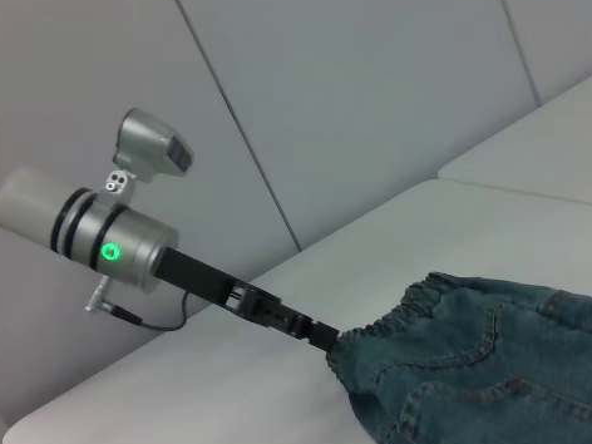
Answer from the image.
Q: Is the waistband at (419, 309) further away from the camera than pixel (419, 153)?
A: no
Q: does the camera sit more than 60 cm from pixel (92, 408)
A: yes
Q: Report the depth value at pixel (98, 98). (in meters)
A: approximately 0.834 m
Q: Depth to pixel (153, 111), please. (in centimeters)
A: approximately 85.5 cm
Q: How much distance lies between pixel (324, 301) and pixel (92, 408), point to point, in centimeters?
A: approximately 26.9 cm
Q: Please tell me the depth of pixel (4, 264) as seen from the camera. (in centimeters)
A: approximately 85.5 cm
